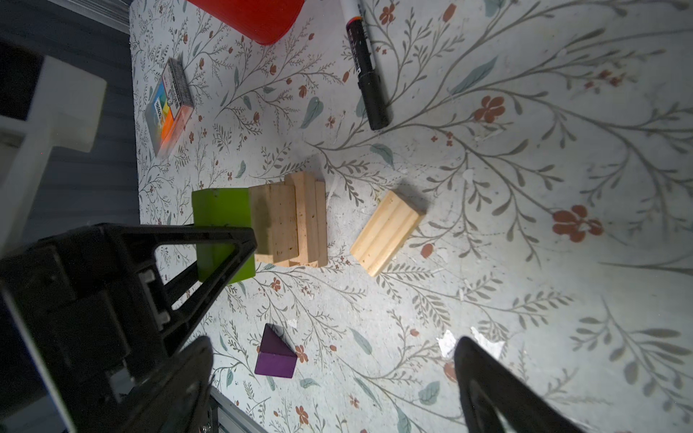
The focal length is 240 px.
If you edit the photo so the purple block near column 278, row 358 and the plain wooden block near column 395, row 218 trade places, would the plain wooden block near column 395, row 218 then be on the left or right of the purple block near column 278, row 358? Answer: left
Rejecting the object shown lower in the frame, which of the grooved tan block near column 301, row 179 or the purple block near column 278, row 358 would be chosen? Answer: the grooved tan block
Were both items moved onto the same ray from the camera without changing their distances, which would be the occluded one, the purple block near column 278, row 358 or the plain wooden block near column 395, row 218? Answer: the purple block
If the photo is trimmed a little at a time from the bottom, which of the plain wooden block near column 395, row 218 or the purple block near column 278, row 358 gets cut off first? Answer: the purple block
